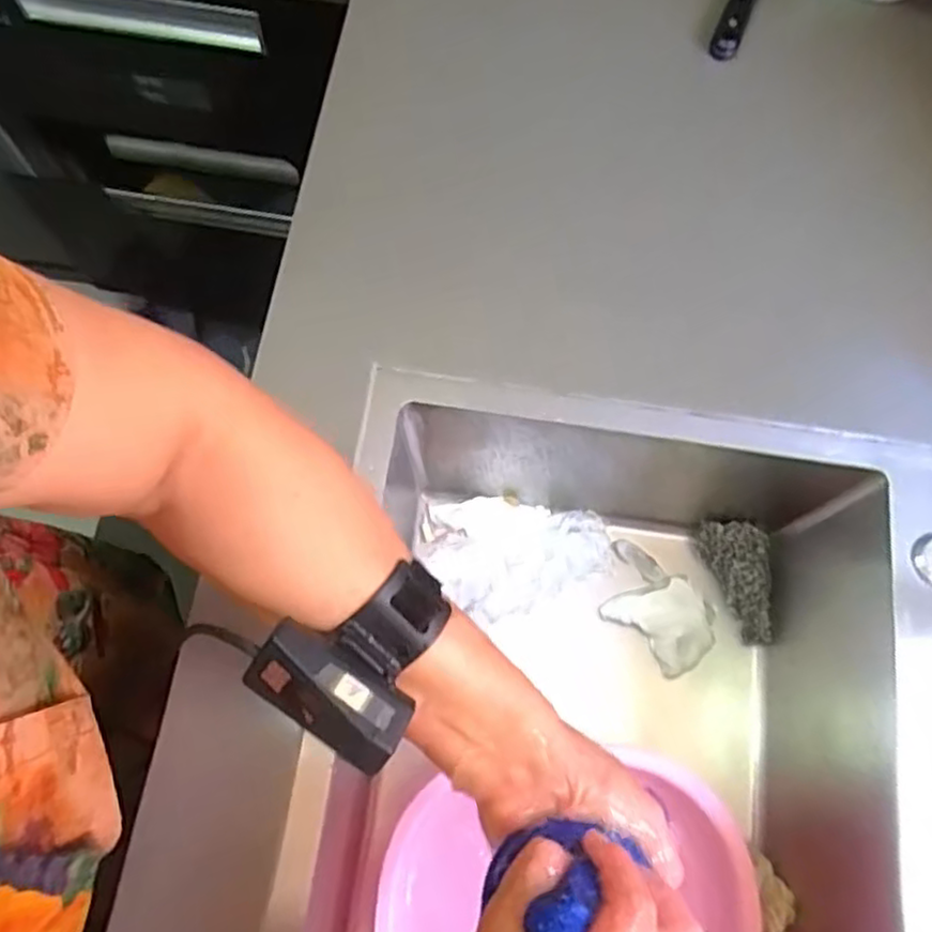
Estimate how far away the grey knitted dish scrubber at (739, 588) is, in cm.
66.4
